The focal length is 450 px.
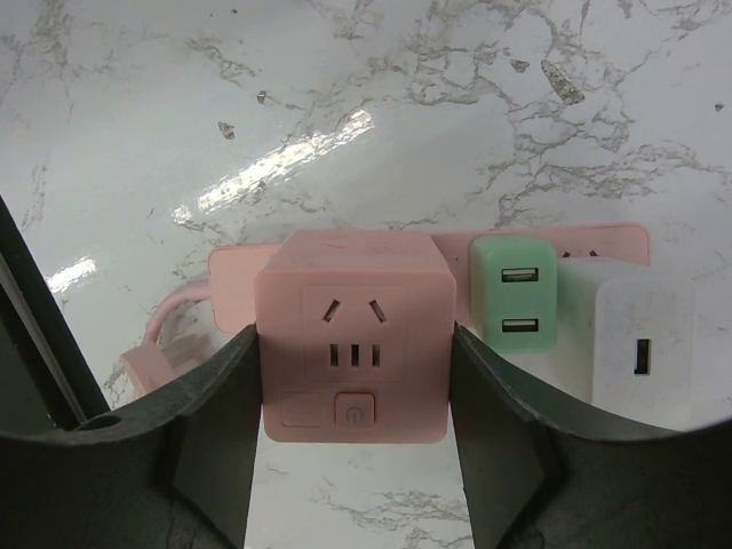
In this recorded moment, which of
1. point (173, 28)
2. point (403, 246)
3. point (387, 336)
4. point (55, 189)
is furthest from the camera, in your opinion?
point (55, 189)

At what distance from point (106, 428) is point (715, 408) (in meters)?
0.27

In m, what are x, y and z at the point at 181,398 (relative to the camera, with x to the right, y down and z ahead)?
(-0.036, 0.025, 0.089)

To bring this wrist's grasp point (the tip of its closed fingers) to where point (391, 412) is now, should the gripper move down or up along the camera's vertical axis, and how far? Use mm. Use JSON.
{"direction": "down", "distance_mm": 21}

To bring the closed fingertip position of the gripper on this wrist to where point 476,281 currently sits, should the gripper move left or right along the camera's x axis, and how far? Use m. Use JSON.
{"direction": "right", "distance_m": 0.046}

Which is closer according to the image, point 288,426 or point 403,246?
point 288,426

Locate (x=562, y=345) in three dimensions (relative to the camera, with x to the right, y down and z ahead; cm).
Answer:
(7.2, 2.6, 16.2)

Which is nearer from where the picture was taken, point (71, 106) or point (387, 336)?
point (387, 336)

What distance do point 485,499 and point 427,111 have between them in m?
0.18

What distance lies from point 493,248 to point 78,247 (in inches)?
9.05

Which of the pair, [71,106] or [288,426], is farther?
[71,106]

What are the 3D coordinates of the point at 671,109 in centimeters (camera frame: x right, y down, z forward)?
(14.4, -7.8, 20.7)

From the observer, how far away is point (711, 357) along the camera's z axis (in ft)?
0.72

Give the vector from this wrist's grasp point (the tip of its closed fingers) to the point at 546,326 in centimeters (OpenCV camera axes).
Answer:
(6.6, -0.3, 0.6)

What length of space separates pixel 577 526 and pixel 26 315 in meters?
0.31

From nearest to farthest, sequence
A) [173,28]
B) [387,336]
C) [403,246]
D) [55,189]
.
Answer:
[387,336] → [403,246] → [173,28] → [55,189]

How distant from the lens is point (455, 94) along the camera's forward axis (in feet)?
0.71

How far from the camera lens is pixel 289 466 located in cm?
25.5

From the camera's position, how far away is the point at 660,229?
0.21 meters

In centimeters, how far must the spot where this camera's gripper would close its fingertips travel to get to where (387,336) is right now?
1.8

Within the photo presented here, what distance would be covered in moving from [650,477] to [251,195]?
0.721 ft

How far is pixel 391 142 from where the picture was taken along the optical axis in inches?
8.84

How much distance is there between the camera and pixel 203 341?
0.824ft

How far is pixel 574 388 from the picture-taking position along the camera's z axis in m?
0.16

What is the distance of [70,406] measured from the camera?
27.1cm

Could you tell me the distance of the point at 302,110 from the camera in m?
0.23

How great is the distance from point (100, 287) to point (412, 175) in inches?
7.39
